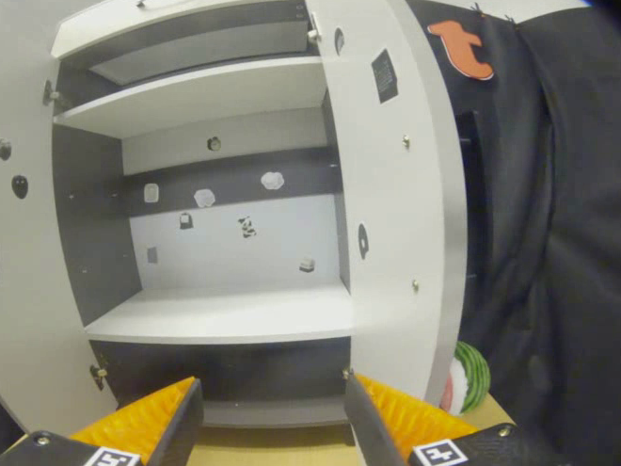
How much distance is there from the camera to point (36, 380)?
256mm

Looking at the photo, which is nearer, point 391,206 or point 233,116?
point 391,206

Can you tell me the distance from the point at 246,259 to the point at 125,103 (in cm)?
43.8

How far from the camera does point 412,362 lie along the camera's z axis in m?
0.199

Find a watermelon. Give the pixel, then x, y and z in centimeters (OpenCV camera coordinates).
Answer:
(474, 377), at (38.6, 34.9, 54.0)

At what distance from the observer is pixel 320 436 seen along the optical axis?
0.560 metres

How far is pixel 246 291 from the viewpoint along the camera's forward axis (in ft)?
2.058

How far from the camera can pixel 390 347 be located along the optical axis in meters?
0.254

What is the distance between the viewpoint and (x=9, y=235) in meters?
0.264

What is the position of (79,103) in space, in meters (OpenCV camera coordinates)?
(-0.427, -0.303, 0.408)

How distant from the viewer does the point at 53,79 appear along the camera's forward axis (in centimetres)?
31.8

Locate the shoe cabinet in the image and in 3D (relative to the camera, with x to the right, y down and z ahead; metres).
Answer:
(219,222), at (-0.195, -0.027, 0.632)

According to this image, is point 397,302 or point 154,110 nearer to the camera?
point 397,302

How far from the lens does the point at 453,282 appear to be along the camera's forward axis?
0.157 m

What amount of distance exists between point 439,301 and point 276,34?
61.0 centimetres

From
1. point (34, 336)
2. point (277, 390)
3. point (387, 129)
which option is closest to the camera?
point (387, 129)

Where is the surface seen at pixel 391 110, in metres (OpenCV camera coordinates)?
(0.059, -0.097, 0.193)

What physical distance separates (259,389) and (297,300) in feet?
0.844

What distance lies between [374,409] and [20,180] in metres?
0.514
